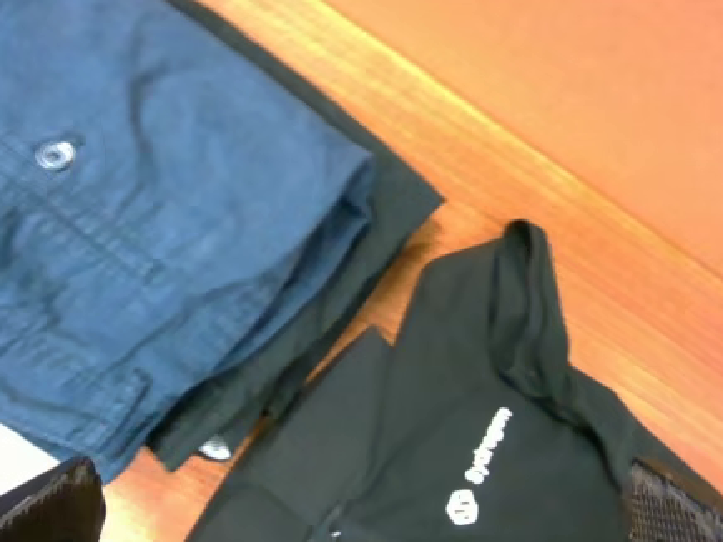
Relative to the jaws and in their own frame, the logo seen at (462, 509) is 7.0 centimetres to the right, 24.0 centimetres down and 21.1 centimetres forward.
